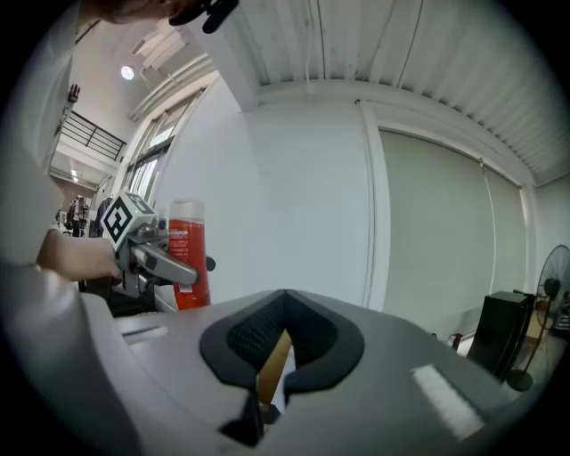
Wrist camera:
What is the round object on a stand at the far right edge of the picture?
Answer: It is a standing fan.
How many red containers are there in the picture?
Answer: There is one red container.
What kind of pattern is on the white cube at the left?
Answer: A black and white square marker pattern
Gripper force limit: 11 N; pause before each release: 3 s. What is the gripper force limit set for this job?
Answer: 11 N
Depth to the spot at 287,150, please. Round it.
Answer: 0.93 metres
